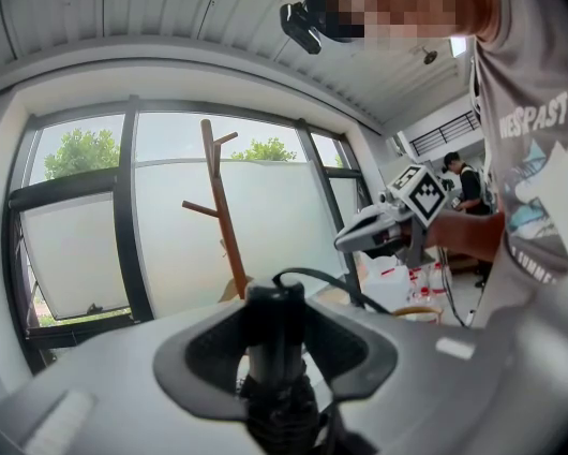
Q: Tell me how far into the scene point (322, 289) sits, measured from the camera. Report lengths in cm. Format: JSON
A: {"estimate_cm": 144}
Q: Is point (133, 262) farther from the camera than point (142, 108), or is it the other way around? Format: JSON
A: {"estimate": "point (142, 108)"}
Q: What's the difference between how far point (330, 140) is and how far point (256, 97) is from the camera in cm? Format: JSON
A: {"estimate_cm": 96}
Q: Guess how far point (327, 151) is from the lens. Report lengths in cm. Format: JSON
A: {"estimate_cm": 205}
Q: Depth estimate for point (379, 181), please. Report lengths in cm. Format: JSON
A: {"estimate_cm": 206}
